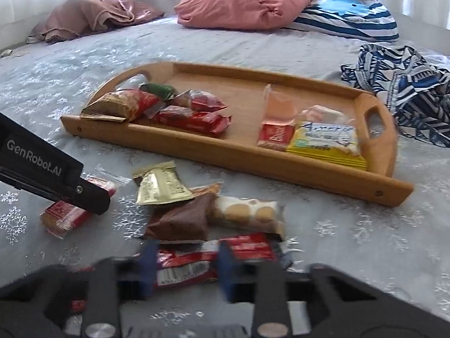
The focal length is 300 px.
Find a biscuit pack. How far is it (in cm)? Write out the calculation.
Pixel: (246, 215)
Endpoints: (213, 206), (283, 220)
Apparent span = sqrt((283 - 213)**2 + (220 - 206)**2) = 71 px
Physical span ~ 5.0 cm
Distance from the camera = focal length * physical span / apparent span = 300 * 5.0 / 71 = 21.1 cm
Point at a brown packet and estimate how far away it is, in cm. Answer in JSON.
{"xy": [183, 221], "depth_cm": 17.5}
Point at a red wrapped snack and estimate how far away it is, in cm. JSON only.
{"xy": [187, 267], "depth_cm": 16.4}
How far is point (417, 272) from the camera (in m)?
0.16
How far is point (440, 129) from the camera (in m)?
0.32
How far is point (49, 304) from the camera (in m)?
0.06
